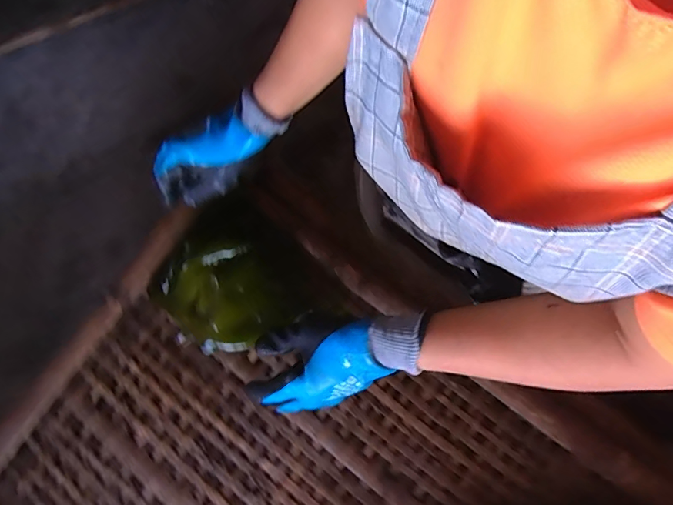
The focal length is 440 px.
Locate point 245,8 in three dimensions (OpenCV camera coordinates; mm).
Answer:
(-297, -795, 1432)

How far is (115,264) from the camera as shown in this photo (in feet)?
4.52

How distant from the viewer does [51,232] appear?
52.30 inches

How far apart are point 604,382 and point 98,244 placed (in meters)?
1.40

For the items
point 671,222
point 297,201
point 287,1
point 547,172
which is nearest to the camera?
point 671,222

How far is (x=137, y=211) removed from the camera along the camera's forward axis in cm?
139.1

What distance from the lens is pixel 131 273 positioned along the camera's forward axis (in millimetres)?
557

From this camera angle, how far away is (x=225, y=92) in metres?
1.47

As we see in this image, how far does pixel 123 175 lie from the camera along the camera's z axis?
139.9cm

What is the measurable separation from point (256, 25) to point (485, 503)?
1.46 metres

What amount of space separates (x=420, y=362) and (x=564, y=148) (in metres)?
0.23

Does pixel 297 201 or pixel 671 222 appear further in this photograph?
pixel 297 201

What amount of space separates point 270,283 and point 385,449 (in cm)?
23.5

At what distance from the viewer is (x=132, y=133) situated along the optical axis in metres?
1.41

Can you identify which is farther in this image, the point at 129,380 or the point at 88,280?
the point at 88,280

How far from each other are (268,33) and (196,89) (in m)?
0.30

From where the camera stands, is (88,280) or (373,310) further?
(88,280)

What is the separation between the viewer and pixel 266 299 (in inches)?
20.76

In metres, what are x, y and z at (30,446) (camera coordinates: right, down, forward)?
(-0.367, 0.233, 0.528)

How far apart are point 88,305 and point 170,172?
1.09m

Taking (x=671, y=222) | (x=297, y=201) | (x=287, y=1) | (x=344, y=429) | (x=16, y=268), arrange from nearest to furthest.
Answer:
(x=671, y=222) → (x=344, y=429) → (x=297, y=201) → (x=16, y=268) → (x=287, y=1)

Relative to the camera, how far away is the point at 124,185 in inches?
54.93

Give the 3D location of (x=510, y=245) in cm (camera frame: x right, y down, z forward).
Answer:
(9.0, -0.4, 22.7)
